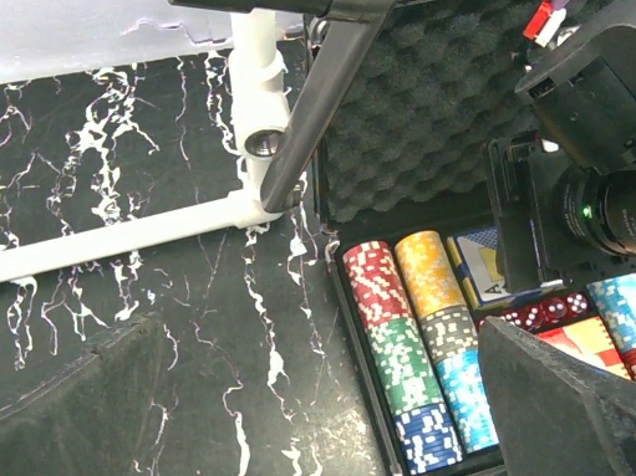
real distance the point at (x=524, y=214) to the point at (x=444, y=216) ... 12 centimetres
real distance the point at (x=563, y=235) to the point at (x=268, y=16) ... 21 centimetres
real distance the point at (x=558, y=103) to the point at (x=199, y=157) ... 37 centimetres
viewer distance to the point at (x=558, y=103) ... 23 centimetres
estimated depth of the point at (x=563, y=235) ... 32 centimetres
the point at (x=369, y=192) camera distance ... 42 centimetres
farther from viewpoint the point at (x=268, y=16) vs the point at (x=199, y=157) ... the point at (x=199, y=157)
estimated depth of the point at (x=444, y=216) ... 45 centimetres
